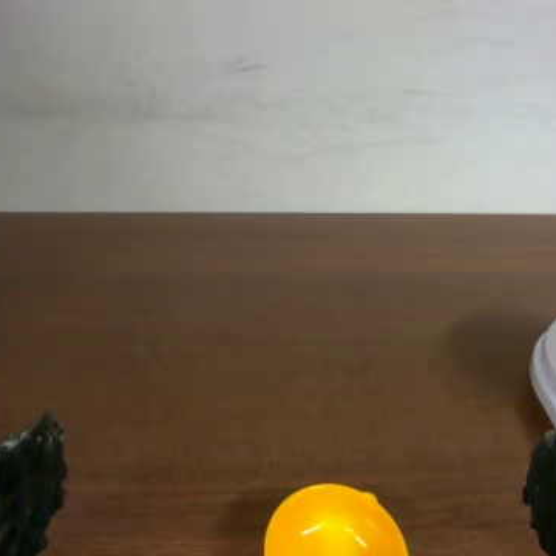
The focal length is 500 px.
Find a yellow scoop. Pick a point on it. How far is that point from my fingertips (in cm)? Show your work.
Where the fingertips would meet: pixel (300, 456), depth ≈ 9.5 cm
Yellow scoop: pixel (329, 522), depth ≈ 24.2 cm
Ahead = object depth - fingertip depth = 24.2 - 9.5 = 14.7 cm
Right of the fingertips ≈ 1.3 cm
Down from the fingertips ≈ 8.4 cm
Straight-line distance = √(ahead² + right² + down²) = √(14.7² + 1.3² + 8.4²) = 17.0 cm
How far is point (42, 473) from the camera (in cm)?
8.7
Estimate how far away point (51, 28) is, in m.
0.519
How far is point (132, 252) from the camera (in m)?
0.529
